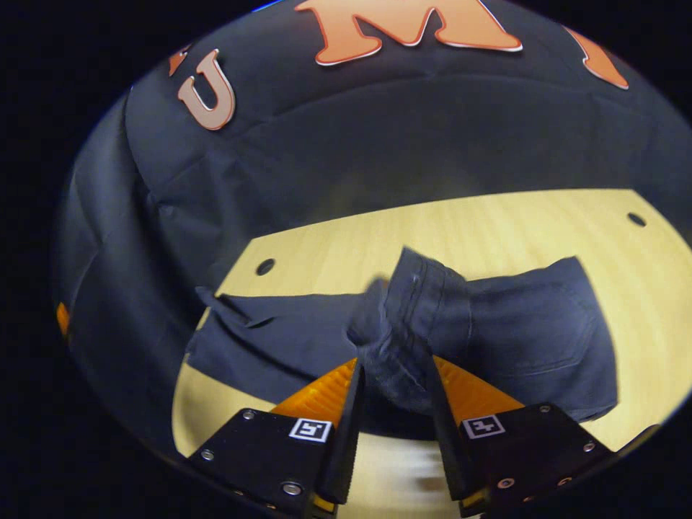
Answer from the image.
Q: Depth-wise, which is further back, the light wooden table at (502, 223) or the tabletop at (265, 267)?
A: tabletop
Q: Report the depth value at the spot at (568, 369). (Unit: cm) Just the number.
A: 11.3
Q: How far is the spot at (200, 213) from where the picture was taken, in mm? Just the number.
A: 592
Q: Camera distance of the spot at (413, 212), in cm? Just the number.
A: 47.0
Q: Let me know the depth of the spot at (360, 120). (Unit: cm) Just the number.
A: 33.7
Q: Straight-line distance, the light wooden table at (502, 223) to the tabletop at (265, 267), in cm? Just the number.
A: 51.0
